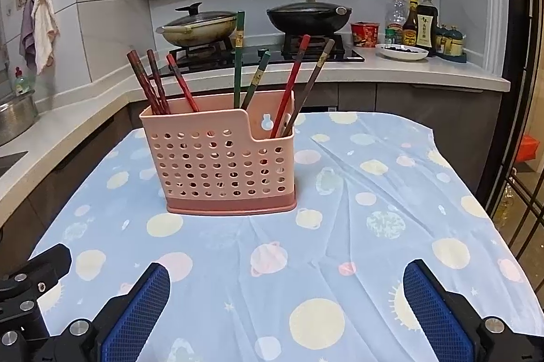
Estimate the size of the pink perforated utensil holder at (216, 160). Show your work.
Physical size ~ 16.1 cm
Edges: (213, 94), (224, 215)
Size in the image = sqrt((224 - 213)**2 + (215 - 94)**2) = 121 px
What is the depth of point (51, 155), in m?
0.49
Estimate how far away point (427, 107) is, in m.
0.86
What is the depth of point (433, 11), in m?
0.90
